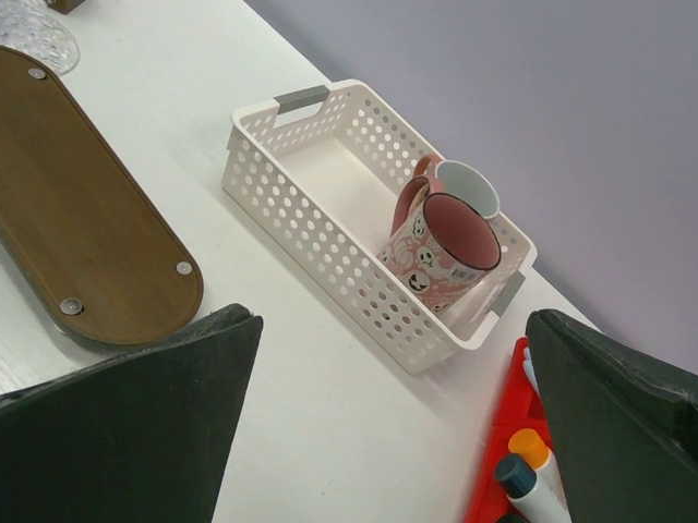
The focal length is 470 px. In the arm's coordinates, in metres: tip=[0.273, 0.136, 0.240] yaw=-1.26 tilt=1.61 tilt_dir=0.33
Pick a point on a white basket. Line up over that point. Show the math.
White basket: pixel (317, 171)
Where the gripper would land: (214, 506)
Offset right in the picture ≈ 0.022 m
Offset up in the picture ≈ 0.357 m
Picture right, in the arm's axes = (cos(yaw), sin(yaw)) = (cos(-1.26), sin(-1.26)) = (0.306, -0.952)
Picture up, in the arm's axes = (-sin(yaw), cos(yaw)) = (0.952, 0.306)
Move = offset right * picture right + offset up * picture up = 0.022 * (0.306, -0.952) + 0.357 * (0.952, 0.306) = (0.347, 0.088) m
Target = tip + move = (0.273, 0.136) + (0.347, 0.088) = (0.620, 0.224) m
Distance to move = sqrt(0.347^2 + 0.088^2) = 0.358 m
Lined up already (within 0.02 m)? 0.358 >= 0.02, so no
